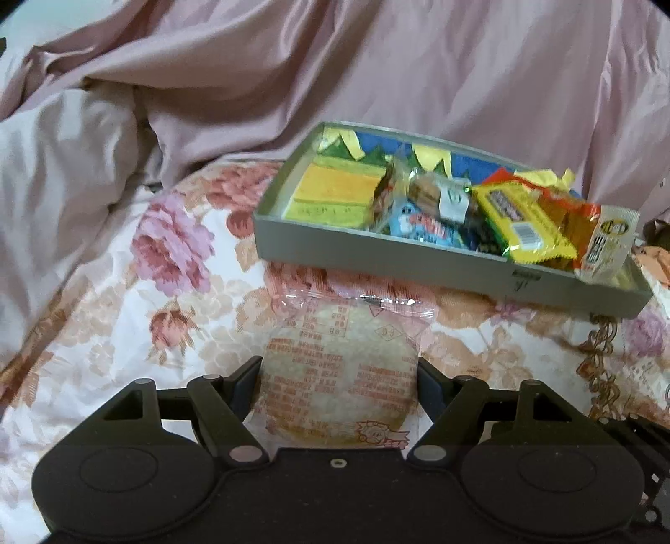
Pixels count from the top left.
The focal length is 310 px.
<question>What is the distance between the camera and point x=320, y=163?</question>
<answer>About 33.1 cm.</answer>
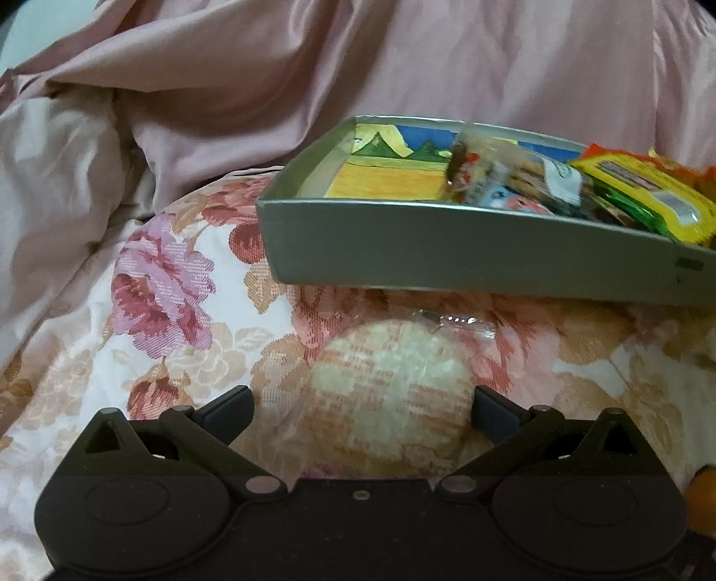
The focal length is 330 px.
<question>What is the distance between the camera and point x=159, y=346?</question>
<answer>About 17.1 cm.</answer>
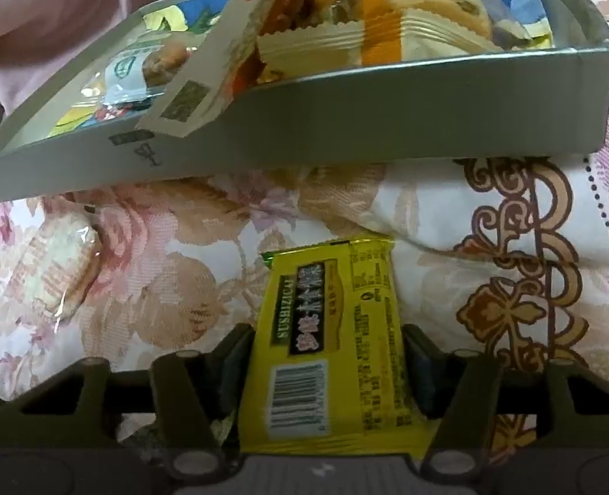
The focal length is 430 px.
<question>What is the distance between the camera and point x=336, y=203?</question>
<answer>About 17.6 cm.</answer>
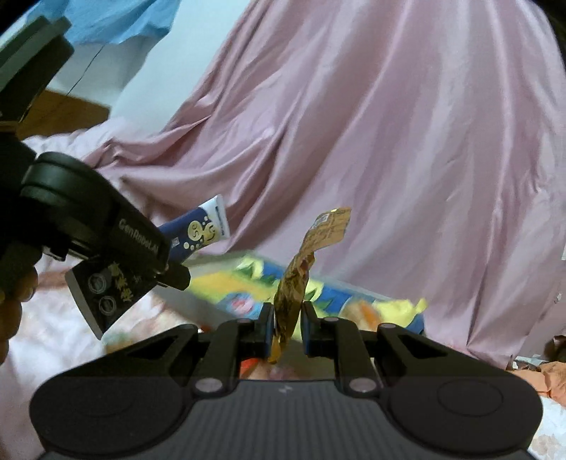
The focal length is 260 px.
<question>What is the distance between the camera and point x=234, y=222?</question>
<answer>About 57.6 cm.</answer>
